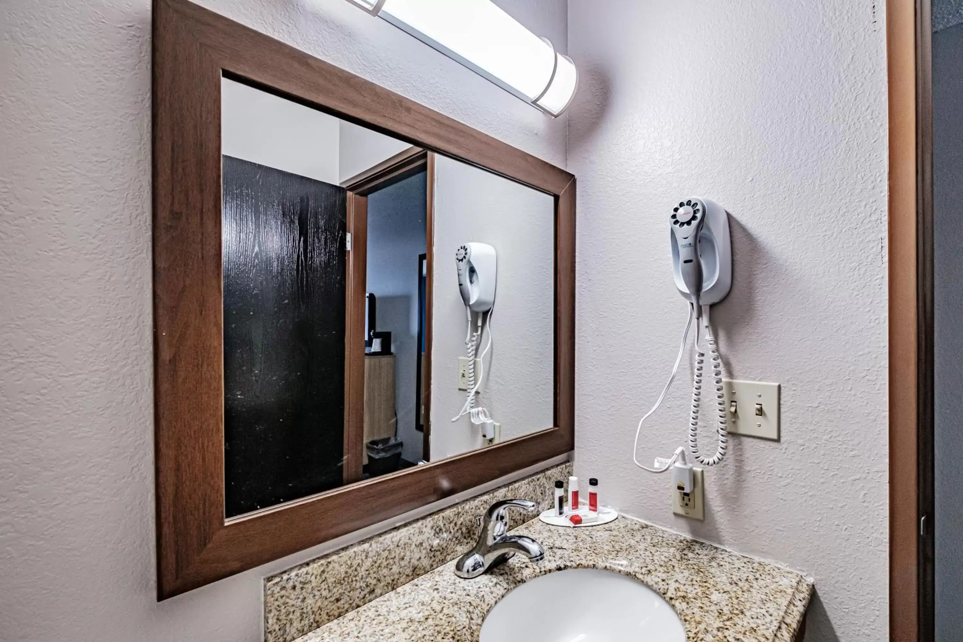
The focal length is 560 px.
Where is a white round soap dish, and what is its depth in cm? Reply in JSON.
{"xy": [566, 522], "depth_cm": 126.6}
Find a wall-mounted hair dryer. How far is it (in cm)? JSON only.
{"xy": [701, 294], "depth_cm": 112.5}
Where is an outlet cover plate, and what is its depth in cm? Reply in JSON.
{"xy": [749, 407], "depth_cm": 111.5}
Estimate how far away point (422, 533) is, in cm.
104.9
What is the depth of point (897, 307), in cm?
96.2
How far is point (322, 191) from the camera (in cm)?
95.0
